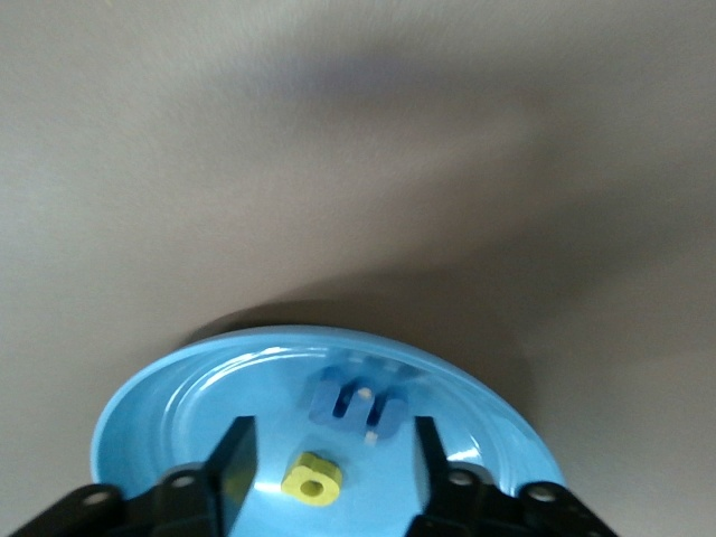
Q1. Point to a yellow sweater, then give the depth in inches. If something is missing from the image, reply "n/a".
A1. n/a

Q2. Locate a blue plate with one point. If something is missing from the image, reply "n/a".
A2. (x=144, y=392)

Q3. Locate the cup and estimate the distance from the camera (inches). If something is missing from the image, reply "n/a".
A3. n/a

